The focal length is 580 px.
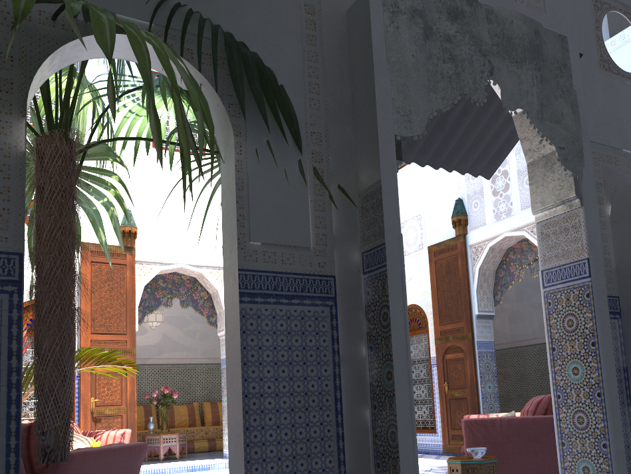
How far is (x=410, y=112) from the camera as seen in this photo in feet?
7.81

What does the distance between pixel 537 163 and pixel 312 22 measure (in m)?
1.31

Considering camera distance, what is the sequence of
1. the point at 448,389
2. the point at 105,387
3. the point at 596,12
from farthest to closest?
the point at 448,389, the point at 105,387, the point at 596,12

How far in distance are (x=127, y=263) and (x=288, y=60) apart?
15.0 ft

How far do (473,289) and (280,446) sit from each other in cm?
492

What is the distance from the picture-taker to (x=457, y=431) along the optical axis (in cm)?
637

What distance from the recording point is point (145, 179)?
22.8ft

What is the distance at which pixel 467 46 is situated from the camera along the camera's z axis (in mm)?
2633

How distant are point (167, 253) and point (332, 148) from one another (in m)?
4.68

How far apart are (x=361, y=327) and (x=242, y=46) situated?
118 cm

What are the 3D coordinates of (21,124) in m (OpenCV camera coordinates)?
(-0.93, -0.35, 1.94)

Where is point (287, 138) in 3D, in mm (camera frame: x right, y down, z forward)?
(-111, -386, 2408)

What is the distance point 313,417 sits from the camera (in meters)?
2.13

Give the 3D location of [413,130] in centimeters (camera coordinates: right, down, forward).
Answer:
(38, -41, 236)

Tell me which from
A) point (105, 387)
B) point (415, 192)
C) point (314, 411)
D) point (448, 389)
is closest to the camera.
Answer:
point (314, 411)

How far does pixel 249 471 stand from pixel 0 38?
5.36 feet

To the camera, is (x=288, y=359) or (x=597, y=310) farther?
(x=597, y=310)

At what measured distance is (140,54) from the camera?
1608 mm

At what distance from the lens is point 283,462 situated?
203 centimetres

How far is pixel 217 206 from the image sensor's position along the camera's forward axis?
7.30 meters

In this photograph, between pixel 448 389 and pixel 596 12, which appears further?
pixel 448 389

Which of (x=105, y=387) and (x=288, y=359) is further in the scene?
(x=105, y=387)

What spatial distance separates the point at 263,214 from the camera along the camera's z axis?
2.26m
